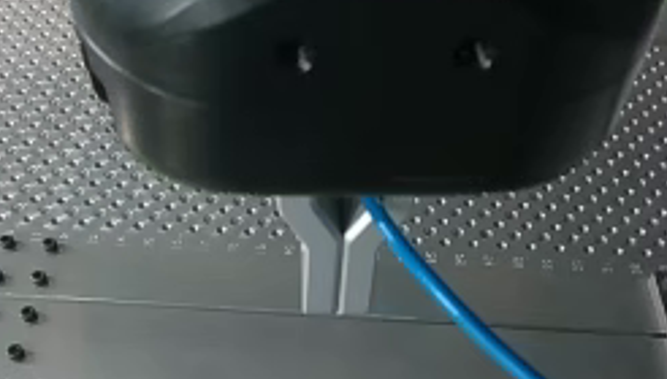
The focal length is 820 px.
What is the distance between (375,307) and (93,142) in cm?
26.3

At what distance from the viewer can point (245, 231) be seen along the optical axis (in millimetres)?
585

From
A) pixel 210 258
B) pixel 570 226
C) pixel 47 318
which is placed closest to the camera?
pixel 47 318

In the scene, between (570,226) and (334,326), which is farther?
(570,226)

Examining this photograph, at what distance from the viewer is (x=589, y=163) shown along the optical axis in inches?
25.92

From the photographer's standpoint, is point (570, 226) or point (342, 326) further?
point (570, 226)

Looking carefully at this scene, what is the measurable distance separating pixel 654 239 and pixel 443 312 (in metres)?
0.172

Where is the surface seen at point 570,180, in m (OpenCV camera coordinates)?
(0.179, -0.006, 0.643)

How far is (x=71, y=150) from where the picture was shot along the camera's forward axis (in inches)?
24.89

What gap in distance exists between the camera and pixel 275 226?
0.590 m

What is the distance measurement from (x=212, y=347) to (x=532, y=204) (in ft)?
0.865

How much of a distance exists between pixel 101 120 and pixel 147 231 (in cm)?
13.0

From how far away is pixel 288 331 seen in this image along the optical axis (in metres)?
0.526

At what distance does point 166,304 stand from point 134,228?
2.90 inches

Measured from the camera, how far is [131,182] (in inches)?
24.06

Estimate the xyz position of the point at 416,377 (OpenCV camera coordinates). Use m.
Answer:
(0.052, 0.117, 0.509)

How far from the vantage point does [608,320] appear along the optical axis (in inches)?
21.68

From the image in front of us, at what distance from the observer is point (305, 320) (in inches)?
20.95

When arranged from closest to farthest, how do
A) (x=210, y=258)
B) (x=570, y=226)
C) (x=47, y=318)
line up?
(x=47, y=318), (x=210, y=258), (x=570, y=226)

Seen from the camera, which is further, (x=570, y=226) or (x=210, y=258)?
(x=570, y=226)

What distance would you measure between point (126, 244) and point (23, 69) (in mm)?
226

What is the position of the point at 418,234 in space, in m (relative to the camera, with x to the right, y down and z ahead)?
(0.061, 0.032, 0.594)

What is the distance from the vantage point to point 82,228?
22.67 inches
